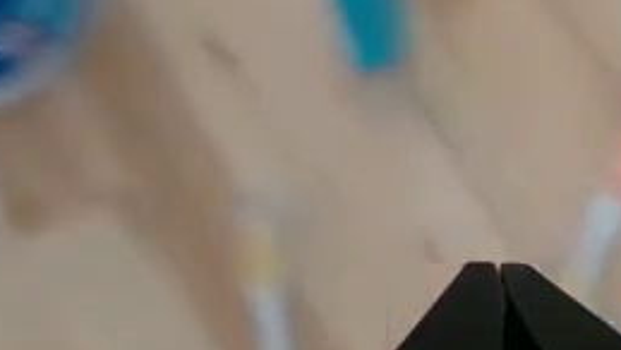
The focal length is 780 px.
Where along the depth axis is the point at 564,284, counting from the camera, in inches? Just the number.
10.7
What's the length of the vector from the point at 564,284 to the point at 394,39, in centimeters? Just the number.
11.1
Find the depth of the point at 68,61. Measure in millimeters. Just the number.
331
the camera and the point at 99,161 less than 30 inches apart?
Yes.
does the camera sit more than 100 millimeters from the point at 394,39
Yes.
